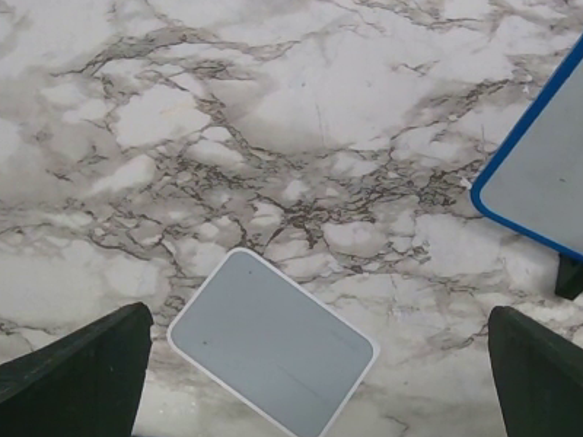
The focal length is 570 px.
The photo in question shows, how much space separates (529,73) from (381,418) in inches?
10.13

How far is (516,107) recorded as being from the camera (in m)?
0.385

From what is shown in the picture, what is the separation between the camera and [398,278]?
1.147 feet

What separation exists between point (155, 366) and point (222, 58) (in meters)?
0.200

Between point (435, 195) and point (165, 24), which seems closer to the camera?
point (435, 195)

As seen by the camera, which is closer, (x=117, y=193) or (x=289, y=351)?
(x=289, y=351)

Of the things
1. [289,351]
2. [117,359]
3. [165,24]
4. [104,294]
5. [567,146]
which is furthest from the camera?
[165,24]

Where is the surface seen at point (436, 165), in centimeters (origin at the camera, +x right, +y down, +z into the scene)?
(9.6, -3.5, 37.1)

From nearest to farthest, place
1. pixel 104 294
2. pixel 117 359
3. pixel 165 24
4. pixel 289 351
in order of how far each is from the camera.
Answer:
pixel 117 359
pixel 289 351
pixel 104 294
pixel 165 24

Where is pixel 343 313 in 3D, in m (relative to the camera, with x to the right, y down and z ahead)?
(0.032, 0.058, 0.343)

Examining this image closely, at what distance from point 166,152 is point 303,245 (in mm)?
104

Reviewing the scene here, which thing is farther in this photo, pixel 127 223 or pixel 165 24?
pixel 165 24

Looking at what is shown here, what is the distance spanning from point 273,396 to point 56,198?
0.580 ft

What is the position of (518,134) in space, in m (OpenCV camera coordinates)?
(0.117, -0.043, 0.287)

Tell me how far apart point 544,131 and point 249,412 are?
222mm

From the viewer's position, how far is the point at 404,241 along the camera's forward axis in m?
0.356

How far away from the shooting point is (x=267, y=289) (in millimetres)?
324

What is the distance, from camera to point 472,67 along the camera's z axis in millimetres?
393

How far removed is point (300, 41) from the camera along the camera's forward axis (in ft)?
1.289

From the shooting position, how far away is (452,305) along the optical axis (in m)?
0.346

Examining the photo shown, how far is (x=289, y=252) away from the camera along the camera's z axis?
1.155 feet

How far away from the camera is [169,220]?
13.99 inches

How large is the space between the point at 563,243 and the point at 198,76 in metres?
0.254
